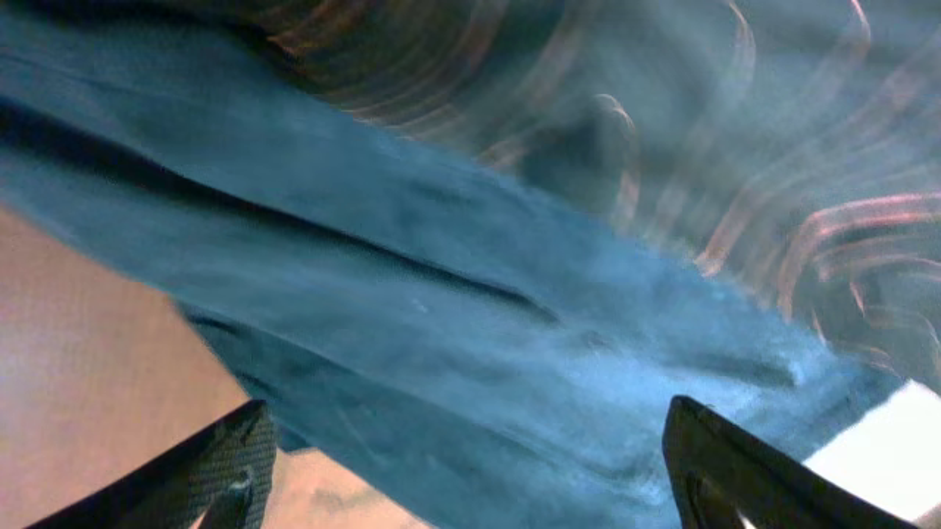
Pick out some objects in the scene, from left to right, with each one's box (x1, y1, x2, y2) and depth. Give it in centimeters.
blue cloth: [0, 3, 900, 528], 17.2 cm
dark patterned fabric: [169, 0, 941, 389], 12.9 cm

